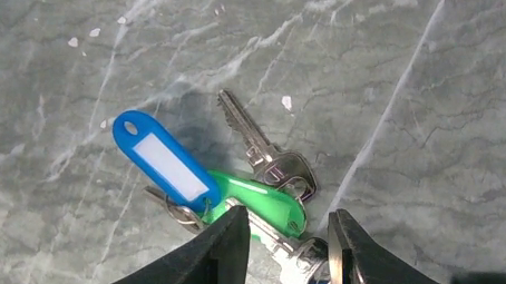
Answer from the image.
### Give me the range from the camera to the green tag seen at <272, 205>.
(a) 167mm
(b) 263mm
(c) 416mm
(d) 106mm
a

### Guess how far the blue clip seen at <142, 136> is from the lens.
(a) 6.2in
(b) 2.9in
a

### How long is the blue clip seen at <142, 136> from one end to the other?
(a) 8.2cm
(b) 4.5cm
b

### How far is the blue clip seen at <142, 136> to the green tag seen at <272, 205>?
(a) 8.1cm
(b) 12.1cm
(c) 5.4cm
c

